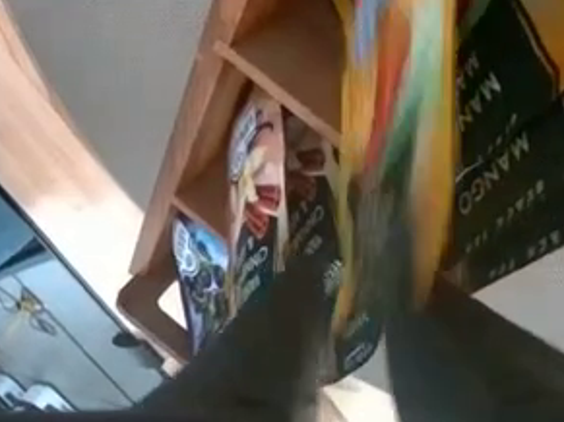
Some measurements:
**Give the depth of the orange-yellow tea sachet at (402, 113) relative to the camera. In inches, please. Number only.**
4.0

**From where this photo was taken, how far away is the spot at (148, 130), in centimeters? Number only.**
29.3

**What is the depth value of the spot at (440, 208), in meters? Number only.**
0.092

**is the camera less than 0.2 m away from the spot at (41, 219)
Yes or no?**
No.

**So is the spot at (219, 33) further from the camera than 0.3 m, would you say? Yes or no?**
No.

